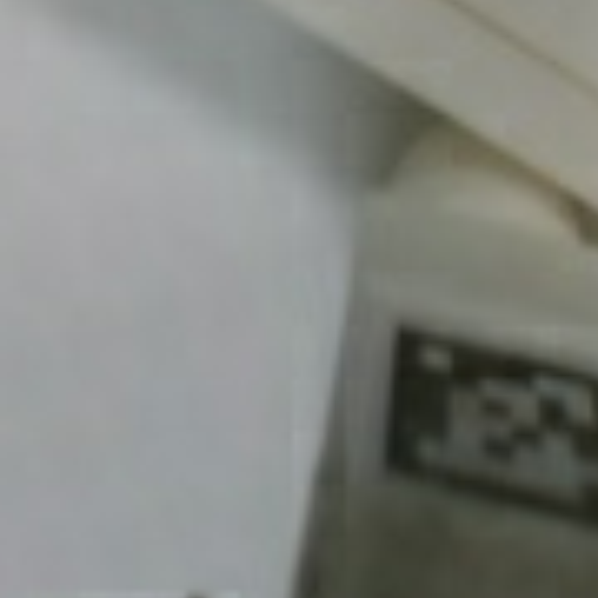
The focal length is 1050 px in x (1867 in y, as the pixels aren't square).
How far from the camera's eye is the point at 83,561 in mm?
157

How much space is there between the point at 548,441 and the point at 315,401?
0.076 metres

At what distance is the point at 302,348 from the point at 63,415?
33 millimetres

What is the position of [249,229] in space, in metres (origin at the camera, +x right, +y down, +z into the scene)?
(-0.007, -0.005, 0.146)

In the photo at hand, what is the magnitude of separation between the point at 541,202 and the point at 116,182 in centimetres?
6.0

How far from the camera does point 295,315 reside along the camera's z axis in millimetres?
147

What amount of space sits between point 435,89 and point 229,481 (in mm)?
54

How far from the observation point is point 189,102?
144mm

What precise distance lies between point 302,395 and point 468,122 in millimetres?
44

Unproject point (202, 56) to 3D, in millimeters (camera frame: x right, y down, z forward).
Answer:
(-13, -18, 143)

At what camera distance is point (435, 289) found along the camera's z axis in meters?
0.091

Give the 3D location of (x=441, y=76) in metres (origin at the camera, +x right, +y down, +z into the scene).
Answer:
(0.015, -0.013, 0.112)

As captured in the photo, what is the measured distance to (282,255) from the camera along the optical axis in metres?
0.146

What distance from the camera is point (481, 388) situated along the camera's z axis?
79 millimetres

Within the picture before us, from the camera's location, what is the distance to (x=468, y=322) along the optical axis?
87mm

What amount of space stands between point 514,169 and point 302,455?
0.045 m

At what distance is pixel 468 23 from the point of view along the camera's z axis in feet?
0.364

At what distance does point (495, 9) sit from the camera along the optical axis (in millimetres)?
110
